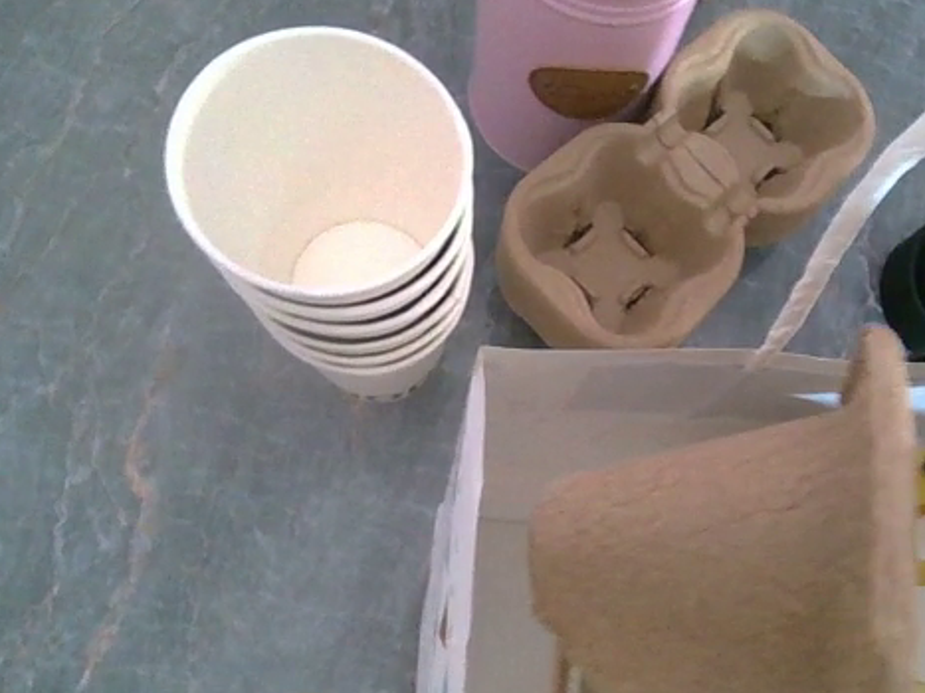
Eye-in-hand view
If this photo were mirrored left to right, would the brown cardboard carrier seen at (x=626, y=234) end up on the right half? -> No
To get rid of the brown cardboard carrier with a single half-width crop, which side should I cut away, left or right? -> Right
